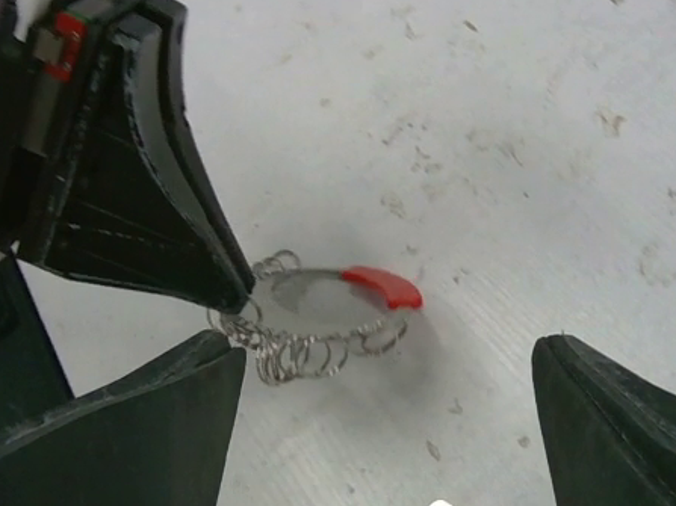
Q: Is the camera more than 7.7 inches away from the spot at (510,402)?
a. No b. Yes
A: b
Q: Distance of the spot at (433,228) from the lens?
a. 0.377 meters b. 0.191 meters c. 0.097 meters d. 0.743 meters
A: a
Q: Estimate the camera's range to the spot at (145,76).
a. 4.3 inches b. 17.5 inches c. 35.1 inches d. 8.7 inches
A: d
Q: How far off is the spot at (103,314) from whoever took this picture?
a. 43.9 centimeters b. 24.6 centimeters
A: a
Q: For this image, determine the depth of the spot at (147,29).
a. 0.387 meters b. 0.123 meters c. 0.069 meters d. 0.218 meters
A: d
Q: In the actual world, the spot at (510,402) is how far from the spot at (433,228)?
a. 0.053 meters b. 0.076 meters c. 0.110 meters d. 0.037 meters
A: c
